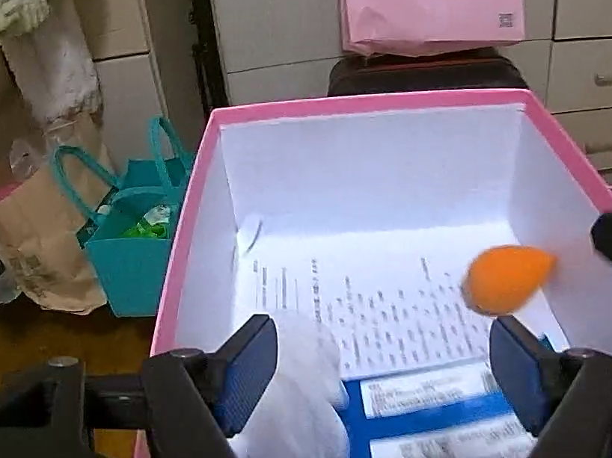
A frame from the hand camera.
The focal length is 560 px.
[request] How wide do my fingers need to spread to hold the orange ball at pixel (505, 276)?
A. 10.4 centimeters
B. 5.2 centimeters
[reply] B
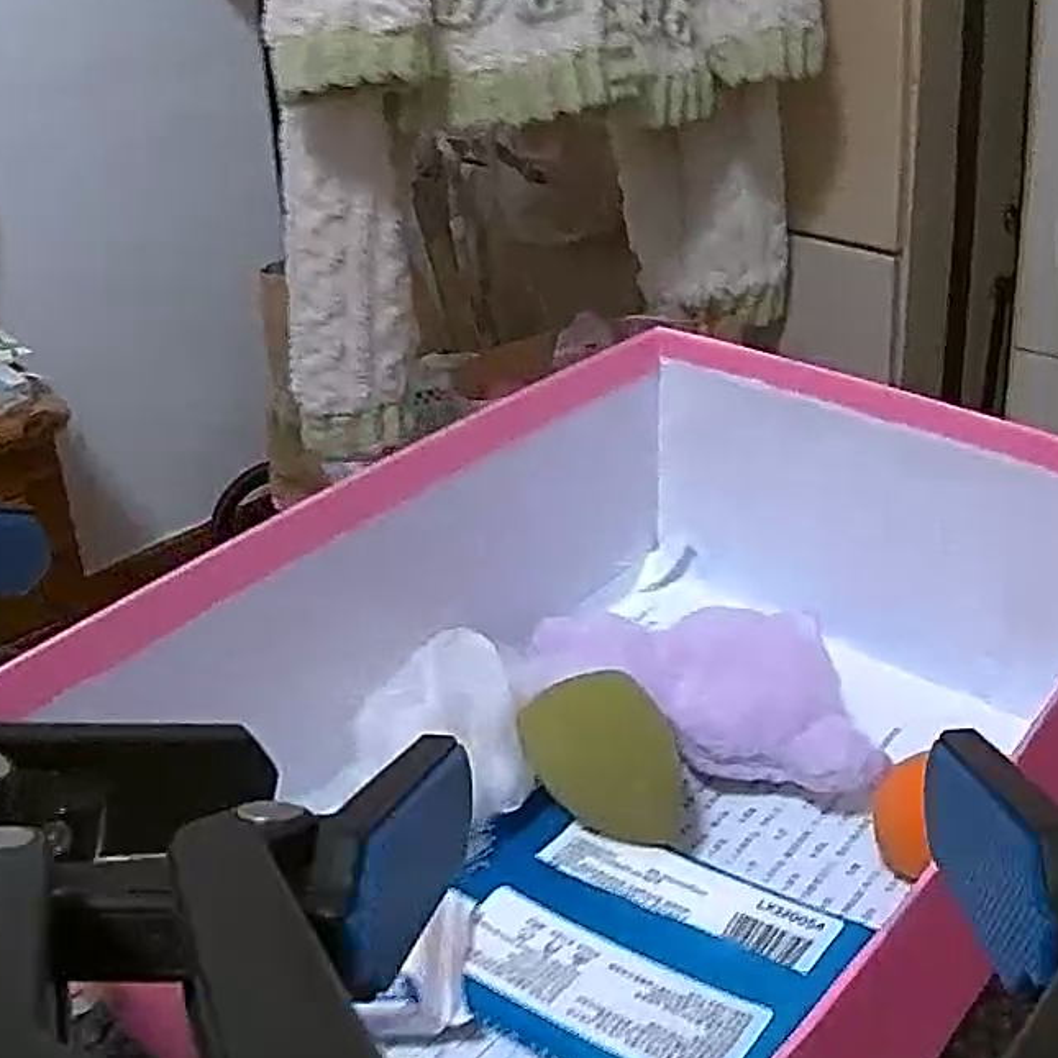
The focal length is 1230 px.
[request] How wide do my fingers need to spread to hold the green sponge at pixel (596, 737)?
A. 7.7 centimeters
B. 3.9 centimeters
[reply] B
